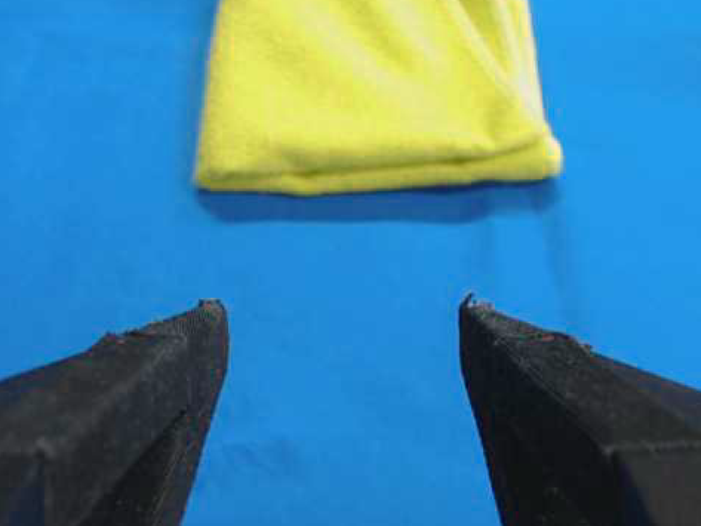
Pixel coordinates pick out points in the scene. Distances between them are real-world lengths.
- d(the point at (443, 119), the point at (642, 491)): 12.6 inches
- the point at (159, 500) depth value: 5.2 inches
- lens-to-point at (60, 505) distance: 3.6 inches
- the point at (325, 474) compared to the point at (642, 491), nearer: the point at (642, 491)
- camera-to-point at (443, 119) distance: 15.7 inches
- camera range to the point at (271, 30): 16.9 inches
